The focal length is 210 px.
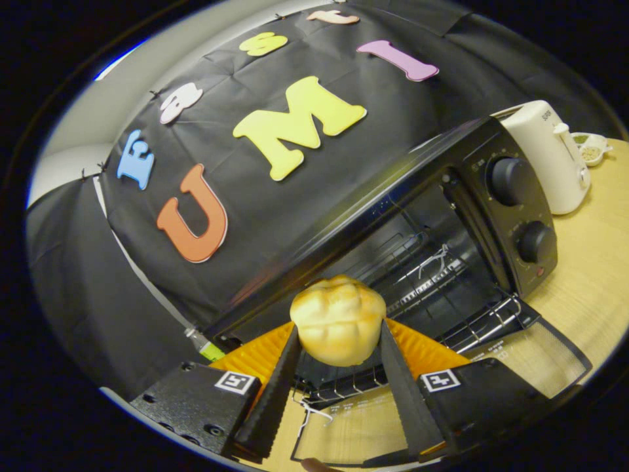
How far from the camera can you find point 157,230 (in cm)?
68.6

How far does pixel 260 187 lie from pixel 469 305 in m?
0.582

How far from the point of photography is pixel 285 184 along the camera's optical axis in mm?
576

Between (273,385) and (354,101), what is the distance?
691mm

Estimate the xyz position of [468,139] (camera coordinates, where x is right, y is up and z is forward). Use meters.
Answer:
(0.090, 0.069, 0.091)

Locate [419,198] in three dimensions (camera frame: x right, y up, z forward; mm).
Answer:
(59, 25, 111)

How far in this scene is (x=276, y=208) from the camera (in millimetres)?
587

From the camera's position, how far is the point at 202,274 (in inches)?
25.94

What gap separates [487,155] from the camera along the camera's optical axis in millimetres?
91

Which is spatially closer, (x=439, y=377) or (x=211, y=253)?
(x=439, y=377)

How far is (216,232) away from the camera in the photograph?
0.631 m

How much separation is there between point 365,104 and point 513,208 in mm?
573

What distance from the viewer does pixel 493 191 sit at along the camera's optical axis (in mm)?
96

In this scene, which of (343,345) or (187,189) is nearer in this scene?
(343,345)

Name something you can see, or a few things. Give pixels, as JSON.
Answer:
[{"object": "black metal toaster oven", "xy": [440, 216]}, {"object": "light wooden table", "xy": [604, 263]}, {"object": "white plastic kettle", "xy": [552, 157]}]

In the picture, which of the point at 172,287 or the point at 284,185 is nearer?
the point at 284,185

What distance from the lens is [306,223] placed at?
22.38 inches

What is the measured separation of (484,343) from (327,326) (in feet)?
0.423
